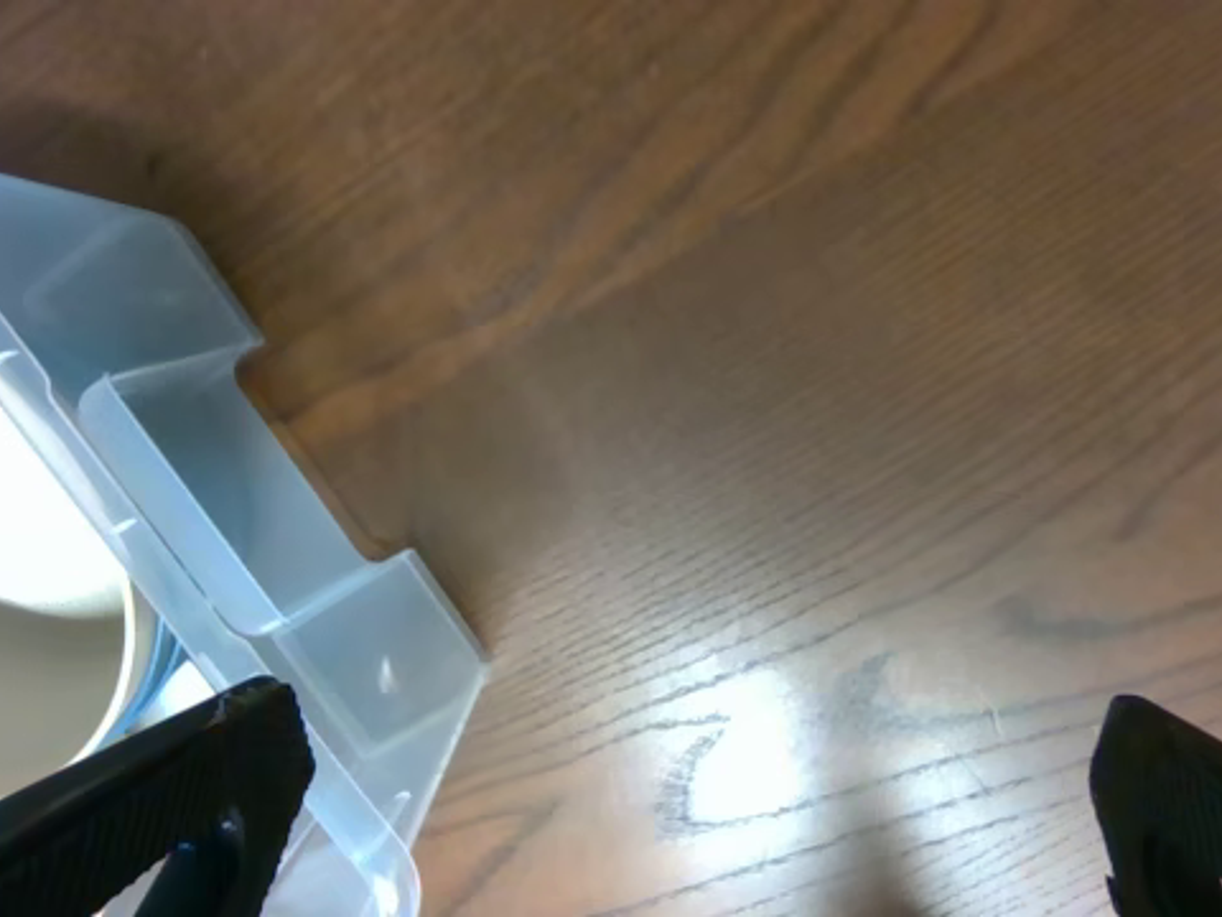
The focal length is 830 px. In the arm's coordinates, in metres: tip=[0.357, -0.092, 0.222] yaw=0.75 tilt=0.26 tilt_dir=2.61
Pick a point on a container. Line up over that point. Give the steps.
Container: pixel (64, 281)
Going straight down, the gripper lands at: (735, 436)
Error right in the picture ~ -0.214 m
Error up in the picture ~ 0.058 m
Picture right, in the arm's axes = (cos(yaw), sin(yaw)) = (cos(0.75), sin(0.75)) = (0.732, 0.682)
Picture up, in the arm's axes = (-sin(yaw), cos(yaw)) = (-0.682, 0.732)
Move = error right * picture right + error up * picture up = -0.214 * (0.732, 0.682) + 0.058 * (-0.682, 0.732) = (-0.196, -0.103) m
Goal = tip + move = (0.357, -0.092) + (-0.196, -0.103) = (0.161, -0.195) m
Length of the move = sqrt((-0.196)**2 + (-0.103)**2) = 0.221 m
Lined up already (within 0.02 m)? 0.221 >= 0.02, so no
